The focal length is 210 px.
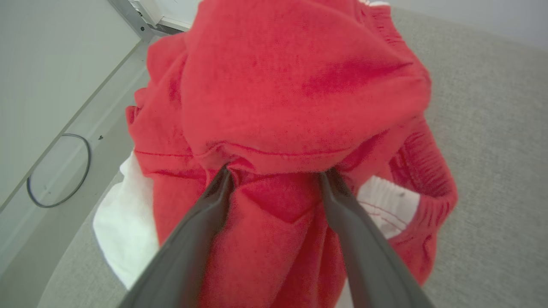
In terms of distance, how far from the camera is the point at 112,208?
0.13 metres

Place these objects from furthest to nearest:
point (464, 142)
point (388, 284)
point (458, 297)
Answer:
point (464, 142), point (458, 297), point (388, 284)

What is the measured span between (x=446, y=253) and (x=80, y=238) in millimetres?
264

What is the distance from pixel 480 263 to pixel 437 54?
160mm

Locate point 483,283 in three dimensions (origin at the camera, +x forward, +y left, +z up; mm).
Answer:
(107, -116, -66)

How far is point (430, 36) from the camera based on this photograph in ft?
0.58

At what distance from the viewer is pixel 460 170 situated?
130 mm

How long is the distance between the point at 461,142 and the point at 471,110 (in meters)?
0.03

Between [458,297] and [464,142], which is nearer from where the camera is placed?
[458,297]

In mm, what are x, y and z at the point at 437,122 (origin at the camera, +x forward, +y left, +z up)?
(143, -115, 30)

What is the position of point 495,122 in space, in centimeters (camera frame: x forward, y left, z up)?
(13.8, -15.5, 2.9)

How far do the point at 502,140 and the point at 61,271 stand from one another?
348 mm

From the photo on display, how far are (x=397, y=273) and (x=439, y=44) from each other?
0.21m

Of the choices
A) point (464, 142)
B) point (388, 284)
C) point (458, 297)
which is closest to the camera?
point (388, 284)

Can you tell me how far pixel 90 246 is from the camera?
0.520 ft

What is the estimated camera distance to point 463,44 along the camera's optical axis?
16.9 centimetres

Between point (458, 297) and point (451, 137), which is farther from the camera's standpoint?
point (451, 137)

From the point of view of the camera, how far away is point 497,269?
4.27 inches

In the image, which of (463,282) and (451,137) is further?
(451,137)

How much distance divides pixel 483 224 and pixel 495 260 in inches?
0.80

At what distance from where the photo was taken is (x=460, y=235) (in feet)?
0.38

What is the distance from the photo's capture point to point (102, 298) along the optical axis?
0.14 meters

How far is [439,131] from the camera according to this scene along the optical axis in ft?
0.46
